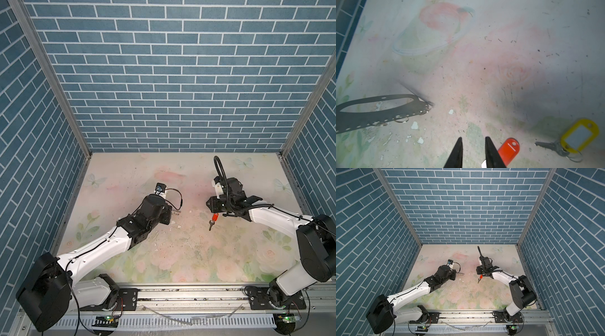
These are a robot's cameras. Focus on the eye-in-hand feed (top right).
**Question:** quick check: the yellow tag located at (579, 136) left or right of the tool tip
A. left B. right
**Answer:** B

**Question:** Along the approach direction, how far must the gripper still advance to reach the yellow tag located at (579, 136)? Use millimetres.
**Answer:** 22 millimetres

